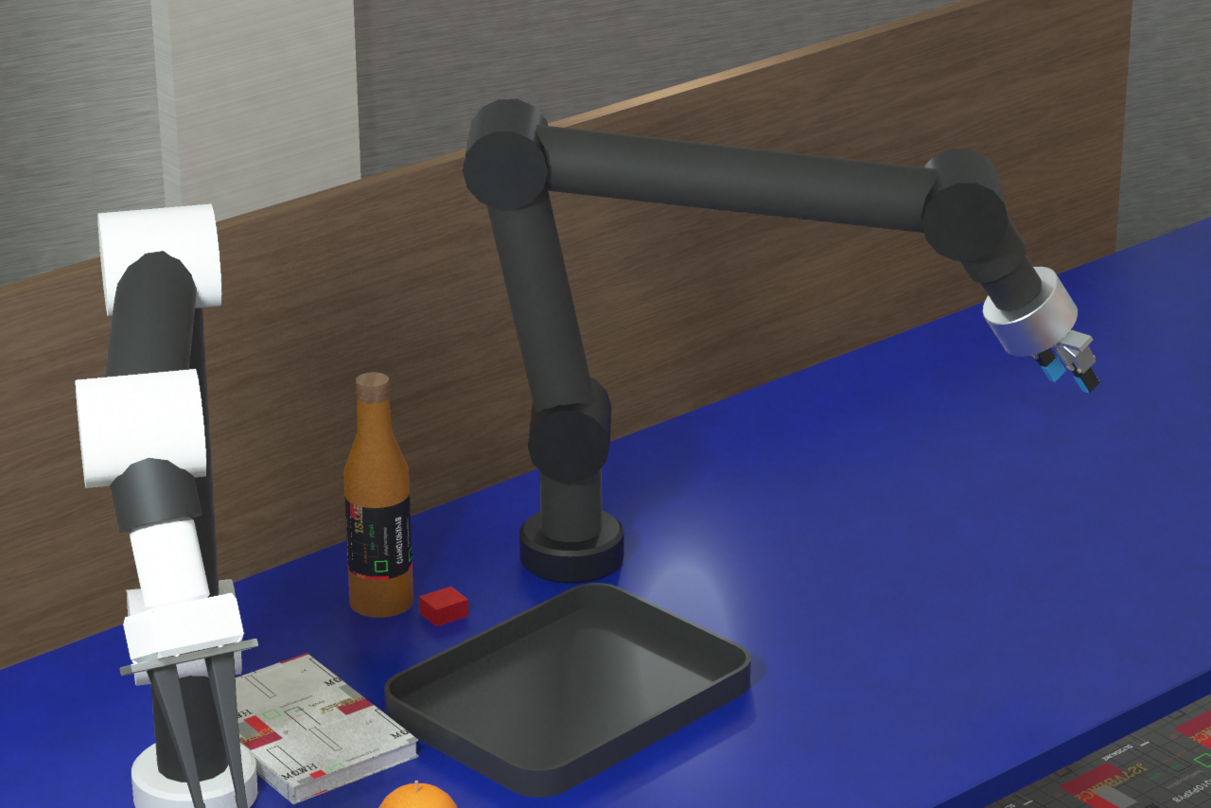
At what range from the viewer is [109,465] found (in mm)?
2289

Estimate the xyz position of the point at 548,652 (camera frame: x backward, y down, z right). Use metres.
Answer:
(-2.929, 0.226, -0.052)

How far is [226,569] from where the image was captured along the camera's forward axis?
3305 millimetres

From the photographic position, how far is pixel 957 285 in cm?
390.0

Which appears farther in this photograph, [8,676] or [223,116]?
[223,116]

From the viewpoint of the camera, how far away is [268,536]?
3.326 metres

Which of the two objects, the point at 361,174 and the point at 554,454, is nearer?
the point at 554,454

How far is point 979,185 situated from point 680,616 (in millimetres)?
494

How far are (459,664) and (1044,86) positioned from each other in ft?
4.366

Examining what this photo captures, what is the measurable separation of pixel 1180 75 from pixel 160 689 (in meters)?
3.932

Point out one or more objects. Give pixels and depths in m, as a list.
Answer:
- tray (567, 688): 2.872 m
- block (444, 606): 2.978 m

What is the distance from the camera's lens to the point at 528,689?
287.1cm

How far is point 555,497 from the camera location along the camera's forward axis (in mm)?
3035

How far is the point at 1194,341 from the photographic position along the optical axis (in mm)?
3535

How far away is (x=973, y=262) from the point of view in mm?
2894

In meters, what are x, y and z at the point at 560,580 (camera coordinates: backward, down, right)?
(-3.047, 0.167, -0.043)

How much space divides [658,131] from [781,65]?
181mm

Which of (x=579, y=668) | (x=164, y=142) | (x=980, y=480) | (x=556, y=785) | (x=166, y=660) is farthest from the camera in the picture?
(x=164, y=142)
